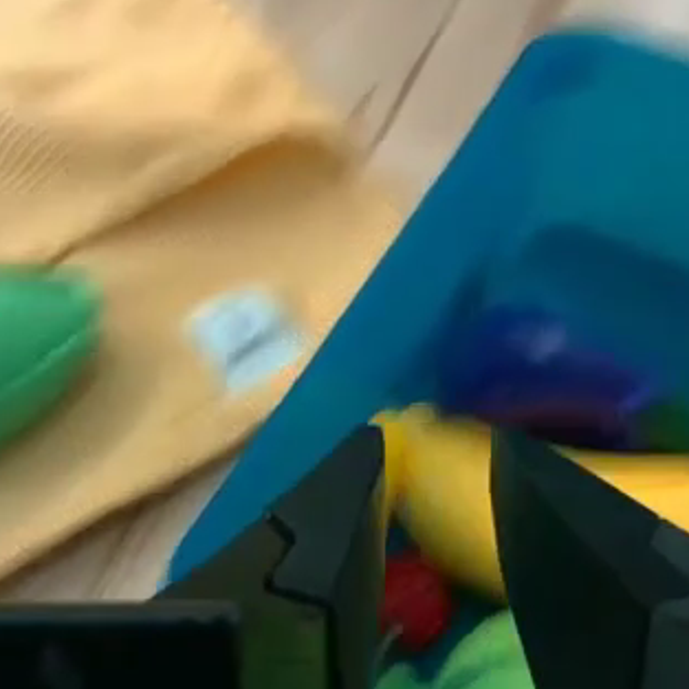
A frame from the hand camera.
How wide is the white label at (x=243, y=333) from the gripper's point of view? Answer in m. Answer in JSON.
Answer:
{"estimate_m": 0.026}
